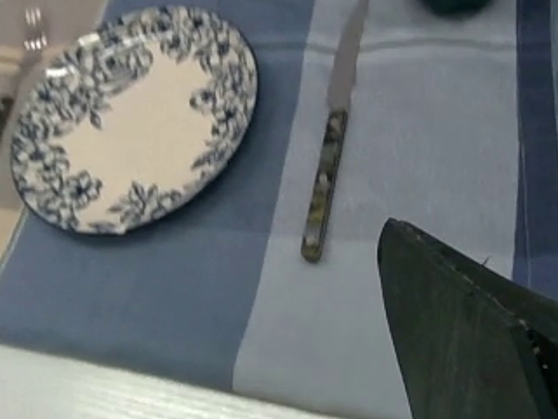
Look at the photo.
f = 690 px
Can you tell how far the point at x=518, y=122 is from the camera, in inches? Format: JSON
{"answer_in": 17.7}
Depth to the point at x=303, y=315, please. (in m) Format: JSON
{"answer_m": 0.430}
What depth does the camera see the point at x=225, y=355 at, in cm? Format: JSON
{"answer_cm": 43.1}
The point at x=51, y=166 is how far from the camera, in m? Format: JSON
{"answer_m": 0.539}
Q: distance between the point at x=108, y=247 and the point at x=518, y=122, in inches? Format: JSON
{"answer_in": 11.4}
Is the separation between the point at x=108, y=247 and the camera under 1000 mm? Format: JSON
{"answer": true}
